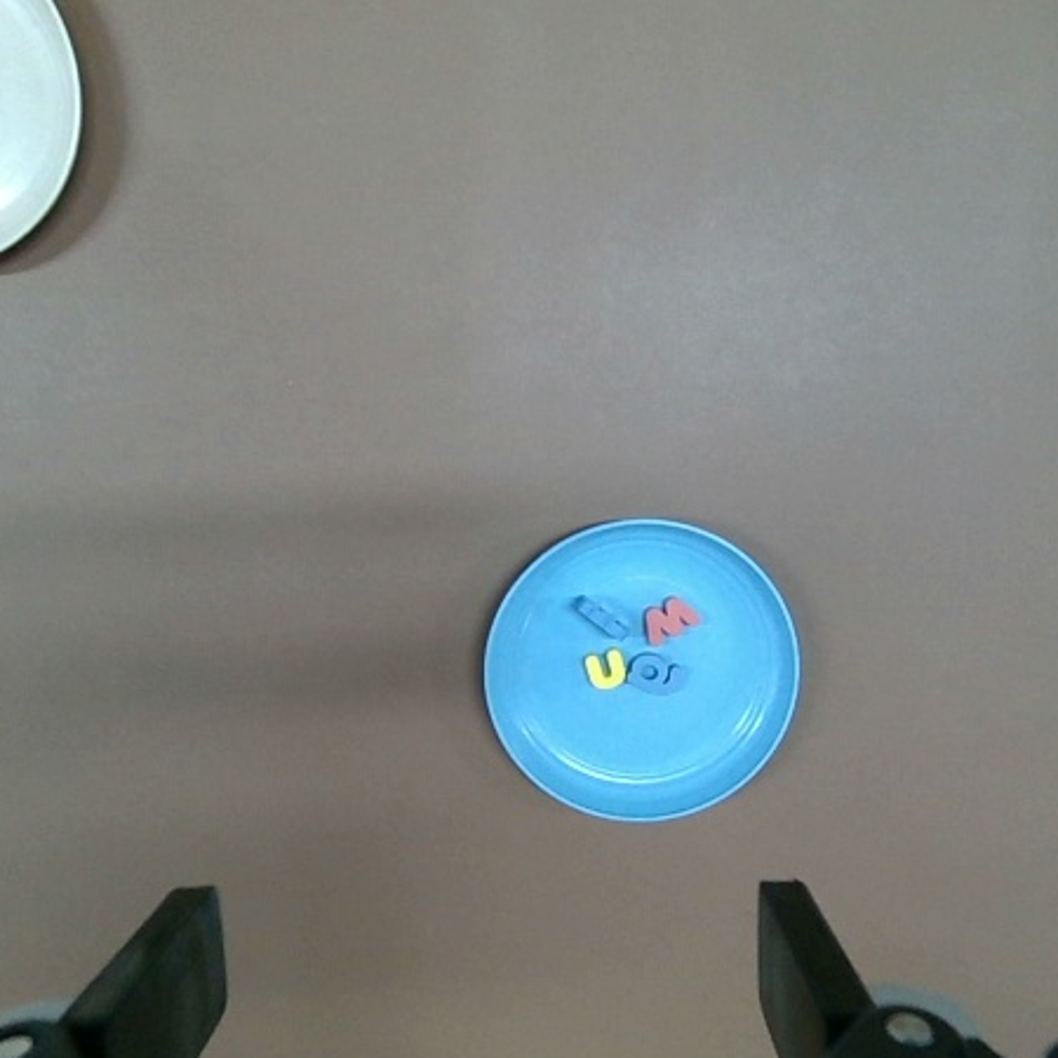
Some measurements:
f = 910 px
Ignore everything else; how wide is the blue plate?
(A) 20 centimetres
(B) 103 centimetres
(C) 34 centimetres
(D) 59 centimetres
(A)
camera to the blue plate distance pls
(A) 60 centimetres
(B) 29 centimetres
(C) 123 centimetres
(A)
